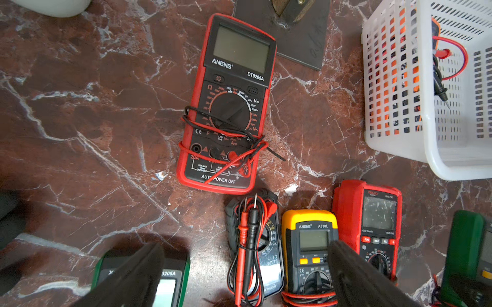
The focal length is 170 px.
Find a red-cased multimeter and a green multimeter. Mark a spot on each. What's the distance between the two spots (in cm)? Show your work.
Red-cased multimeter: pixel (366, 208), depth ~ 22.4 cm
Green multimeter: pixel (171, 287), depth ~ 17.8 cm
Difference in the image plane ~ 24.2 cm
Depth difference = 22.4 - 17.8 = 4.6 cm
Total distance = sqrt(difference in the image plane**2 + depth difference**2) = sqrt(24.2**2 + 4.6**2) = 24.6 cm
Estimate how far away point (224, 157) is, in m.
0.185
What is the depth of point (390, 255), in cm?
22.9
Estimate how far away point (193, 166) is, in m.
0.176
